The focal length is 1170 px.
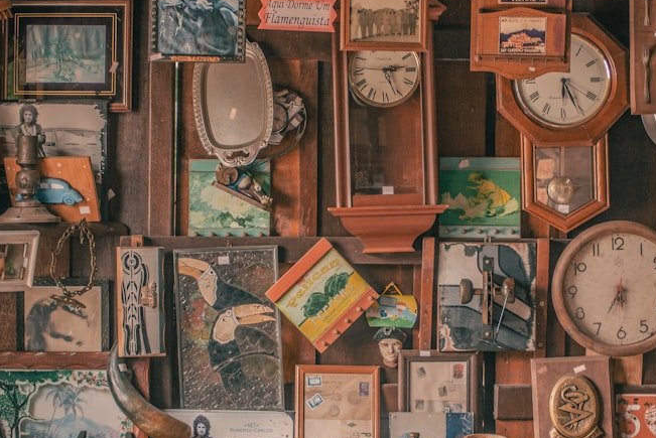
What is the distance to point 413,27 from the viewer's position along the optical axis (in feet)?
14.4

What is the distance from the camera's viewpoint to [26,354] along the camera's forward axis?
474cm

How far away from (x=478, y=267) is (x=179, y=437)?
53.3 inches

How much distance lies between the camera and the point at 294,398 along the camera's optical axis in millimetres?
4685

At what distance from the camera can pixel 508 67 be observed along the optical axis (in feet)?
14.1

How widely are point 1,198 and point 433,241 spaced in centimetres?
173

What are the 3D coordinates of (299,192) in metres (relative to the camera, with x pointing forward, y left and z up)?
(4.71, 0.11, 0.10)

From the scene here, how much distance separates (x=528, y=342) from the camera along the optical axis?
4.64m

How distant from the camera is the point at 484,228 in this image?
15.3 ft

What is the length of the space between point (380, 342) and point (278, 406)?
18.8 inches

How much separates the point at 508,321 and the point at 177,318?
4.35 feet

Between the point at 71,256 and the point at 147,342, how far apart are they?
48cm

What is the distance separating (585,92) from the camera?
4603mm

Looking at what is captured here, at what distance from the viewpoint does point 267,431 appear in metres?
4.69

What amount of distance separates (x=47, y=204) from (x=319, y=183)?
3.54ft

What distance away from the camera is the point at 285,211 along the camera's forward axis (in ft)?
15.5

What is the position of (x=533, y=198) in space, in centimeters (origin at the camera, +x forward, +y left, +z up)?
(461, -82, 8)

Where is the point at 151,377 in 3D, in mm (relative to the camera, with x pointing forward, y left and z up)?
(4740, 708, -637)
